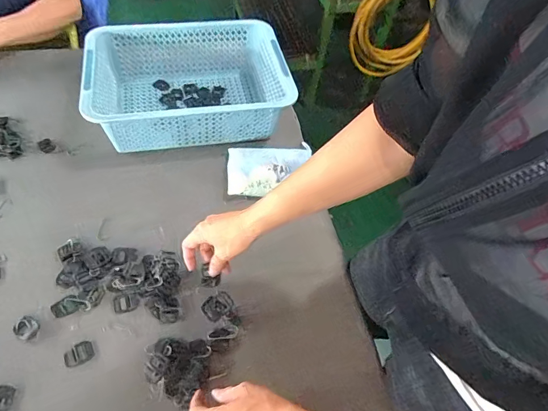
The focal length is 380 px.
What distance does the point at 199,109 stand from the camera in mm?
670

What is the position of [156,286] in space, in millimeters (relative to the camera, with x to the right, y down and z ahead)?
(-183, 126, 571)

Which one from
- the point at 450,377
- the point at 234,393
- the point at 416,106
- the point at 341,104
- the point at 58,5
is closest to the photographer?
the point at 416,106

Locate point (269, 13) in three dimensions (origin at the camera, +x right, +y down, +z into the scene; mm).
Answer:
(-34, -1173, 2331)

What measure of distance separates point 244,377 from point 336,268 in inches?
9.02

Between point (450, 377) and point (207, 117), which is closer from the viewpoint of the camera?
point (450, 377)

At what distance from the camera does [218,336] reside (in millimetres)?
547

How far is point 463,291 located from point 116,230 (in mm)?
534

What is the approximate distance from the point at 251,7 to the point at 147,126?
1.993m

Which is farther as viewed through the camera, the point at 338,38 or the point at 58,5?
the point at 338,38

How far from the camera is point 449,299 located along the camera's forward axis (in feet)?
1.133

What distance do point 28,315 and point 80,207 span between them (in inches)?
7.97

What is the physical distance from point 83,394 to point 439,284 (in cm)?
45.8

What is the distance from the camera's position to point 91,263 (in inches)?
23.13

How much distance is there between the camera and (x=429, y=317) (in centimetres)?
38.0

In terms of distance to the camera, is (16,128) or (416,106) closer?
(416,106)

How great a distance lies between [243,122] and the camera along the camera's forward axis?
2.423 feet

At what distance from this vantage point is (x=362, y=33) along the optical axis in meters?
1.566

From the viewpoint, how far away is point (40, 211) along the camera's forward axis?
0.646 meters

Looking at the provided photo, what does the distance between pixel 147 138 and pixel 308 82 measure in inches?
48.64

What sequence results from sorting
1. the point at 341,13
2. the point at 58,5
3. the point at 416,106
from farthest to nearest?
the point at 341,13
the point at 58,5
the point at 416,106

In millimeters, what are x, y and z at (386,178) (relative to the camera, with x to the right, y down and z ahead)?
(117, -28, 404)

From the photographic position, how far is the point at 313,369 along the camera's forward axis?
1.778 feet
